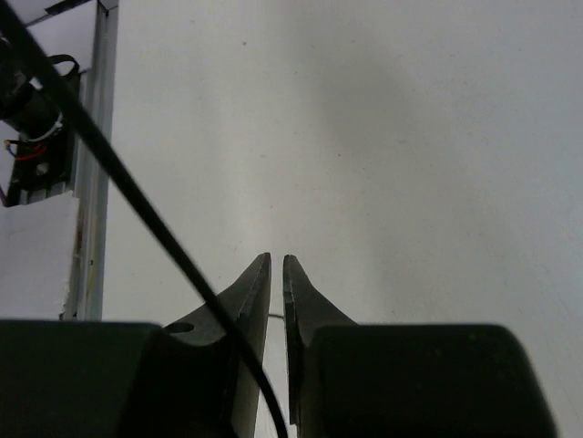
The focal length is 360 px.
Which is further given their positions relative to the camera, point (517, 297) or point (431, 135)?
point (431, 135)

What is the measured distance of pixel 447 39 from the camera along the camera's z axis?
410mm

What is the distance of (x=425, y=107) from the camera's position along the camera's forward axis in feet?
1.242

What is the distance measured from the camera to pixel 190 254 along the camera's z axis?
375 millimetres

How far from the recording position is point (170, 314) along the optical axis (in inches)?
13.87

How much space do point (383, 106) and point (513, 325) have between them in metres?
0.250

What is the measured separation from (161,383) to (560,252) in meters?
0.347

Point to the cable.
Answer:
(138,193)

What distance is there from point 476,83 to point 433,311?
0.817 ft

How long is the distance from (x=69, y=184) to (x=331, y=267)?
0.370 metres

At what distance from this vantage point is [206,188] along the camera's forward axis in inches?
16.02

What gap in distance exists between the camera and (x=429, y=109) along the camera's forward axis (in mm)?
377

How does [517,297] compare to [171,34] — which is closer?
[517,297]

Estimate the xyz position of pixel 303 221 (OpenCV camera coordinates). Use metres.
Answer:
(0.012, -0.003, 0.359)

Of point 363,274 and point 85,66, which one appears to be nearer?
point 363,274

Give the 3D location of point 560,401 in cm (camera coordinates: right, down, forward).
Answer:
(19.0, 12.5, 25.0)

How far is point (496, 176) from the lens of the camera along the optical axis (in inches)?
12.94

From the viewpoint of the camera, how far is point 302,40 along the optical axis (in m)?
0.468
